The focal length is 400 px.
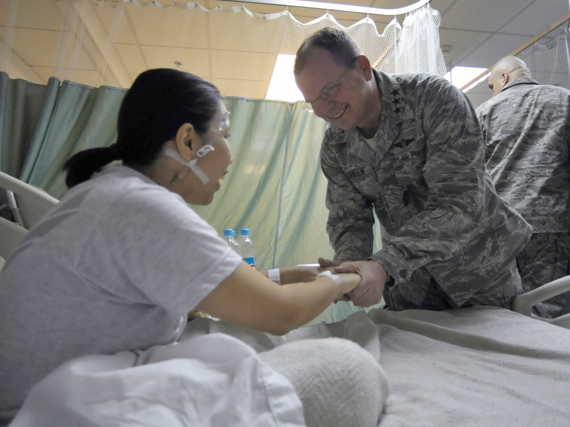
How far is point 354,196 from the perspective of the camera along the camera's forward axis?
5.92 feet

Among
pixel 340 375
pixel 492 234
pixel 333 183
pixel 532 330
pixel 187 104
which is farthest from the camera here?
pixel 333 183

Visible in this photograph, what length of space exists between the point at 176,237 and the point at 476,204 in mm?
1109

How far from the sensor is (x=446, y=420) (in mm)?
794

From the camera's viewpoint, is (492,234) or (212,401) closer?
(212,401)

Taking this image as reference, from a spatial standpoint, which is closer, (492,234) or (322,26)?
(492,234)

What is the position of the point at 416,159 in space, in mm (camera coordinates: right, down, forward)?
(521, -213, 1569)

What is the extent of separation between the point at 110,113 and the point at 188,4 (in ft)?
2.77

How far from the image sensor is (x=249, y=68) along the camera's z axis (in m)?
2.60

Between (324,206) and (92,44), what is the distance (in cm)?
170

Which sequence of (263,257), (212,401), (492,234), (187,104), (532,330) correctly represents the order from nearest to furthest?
(212,401) < (187,104) < (532,330) < (492,234) < (263,257)

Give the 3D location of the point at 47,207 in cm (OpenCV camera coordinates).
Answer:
(-94, -3, 158)

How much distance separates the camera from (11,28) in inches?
87.6

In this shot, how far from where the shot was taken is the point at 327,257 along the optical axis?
8.42 ft

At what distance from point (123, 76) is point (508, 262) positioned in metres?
2.42

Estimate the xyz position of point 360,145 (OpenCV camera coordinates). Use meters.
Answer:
(0.32, -0.29, 1.71)

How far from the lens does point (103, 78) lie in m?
2.34

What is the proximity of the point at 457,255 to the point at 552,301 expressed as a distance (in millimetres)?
878

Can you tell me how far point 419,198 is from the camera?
1.62m

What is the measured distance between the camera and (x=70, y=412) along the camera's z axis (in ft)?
1.64

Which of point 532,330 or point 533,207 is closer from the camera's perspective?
point 532,330

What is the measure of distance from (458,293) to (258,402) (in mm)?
1230

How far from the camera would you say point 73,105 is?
2.28 meters
